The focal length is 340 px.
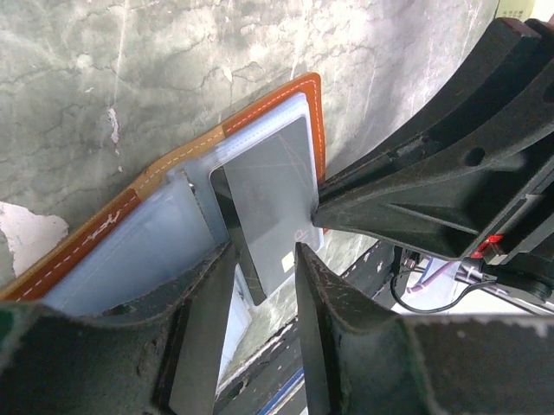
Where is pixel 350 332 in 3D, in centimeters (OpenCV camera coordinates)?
(0.9, 1.5, 4.1)

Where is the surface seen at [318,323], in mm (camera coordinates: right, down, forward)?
(8, 22, 64)

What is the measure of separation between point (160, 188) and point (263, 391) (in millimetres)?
183

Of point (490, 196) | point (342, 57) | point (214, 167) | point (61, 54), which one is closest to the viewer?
point (61, 54)

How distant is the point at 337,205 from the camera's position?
6.73 inches

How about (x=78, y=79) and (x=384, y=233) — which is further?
(x=384, y=233)

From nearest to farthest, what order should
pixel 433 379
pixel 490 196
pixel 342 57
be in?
pixel 433 379, pixel 490 196, pixel 342 57

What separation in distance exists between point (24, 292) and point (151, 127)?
0.063 meters

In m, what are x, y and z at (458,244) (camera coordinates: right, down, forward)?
(0.095, 0.018, 0.176)

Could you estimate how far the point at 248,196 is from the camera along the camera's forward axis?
0.142 meters

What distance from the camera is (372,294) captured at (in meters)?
0.334

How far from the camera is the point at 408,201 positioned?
166 mm

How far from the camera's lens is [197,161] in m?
0.123

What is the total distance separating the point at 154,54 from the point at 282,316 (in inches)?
6.75

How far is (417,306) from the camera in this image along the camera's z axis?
0.508 meters

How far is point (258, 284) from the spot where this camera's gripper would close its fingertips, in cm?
2.9

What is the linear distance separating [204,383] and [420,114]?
154 mm

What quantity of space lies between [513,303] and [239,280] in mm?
685

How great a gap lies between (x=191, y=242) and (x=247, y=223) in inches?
1.11

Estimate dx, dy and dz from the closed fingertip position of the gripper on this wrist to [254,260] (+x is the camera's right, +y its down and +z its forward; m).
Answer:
(-0.012, 0.005, 0.011)

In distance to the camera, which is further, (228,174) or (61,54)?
(228,174)

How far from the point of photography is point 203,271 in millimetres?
103

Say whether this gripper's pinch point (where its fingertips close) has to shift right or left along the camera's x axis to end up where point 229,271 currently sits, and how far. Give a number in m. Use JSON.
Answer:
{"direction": "left", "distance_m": 0.018}

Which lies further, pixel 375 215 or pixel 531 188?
pixel 375 215

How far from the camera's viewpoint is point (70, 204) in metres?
0.104

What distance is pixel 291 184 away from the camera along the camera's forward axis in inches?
6.37

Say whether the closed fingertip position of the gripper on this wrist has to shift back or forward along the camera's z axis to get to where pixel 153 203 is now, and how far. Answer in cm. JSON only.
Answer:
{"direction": "back", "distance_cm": 3.8}
